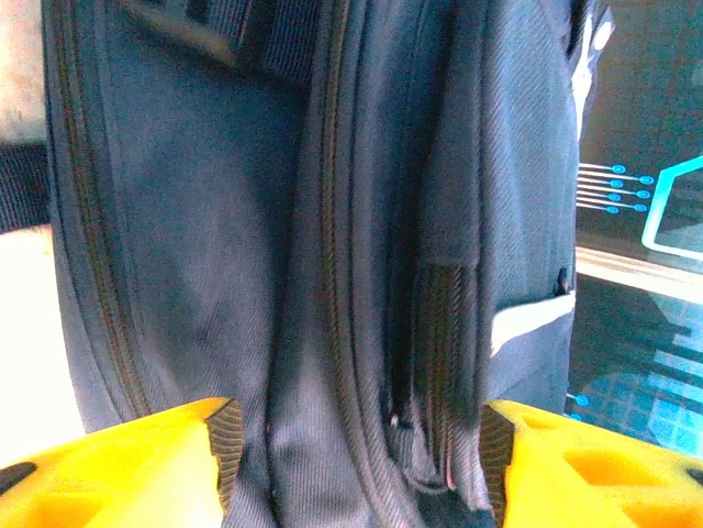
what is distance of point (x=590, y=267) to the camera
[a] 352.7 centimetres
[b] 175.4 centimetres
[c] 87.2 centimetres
c
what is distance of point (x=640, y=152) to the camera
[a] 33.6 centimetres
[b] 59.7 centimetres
b
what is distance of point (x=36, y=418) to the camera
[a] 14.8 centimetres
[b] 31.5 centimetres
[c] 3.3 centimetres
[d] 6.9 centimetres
a
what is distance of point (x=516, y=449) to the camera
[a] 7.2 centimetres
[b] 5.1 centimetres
a
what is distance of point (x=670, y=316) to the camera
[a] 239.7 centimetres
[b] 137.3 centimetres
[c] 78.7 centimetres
c
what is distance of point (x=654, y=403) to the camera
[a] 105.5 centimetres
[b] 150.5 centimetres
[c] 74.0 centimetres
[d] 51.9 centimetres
c
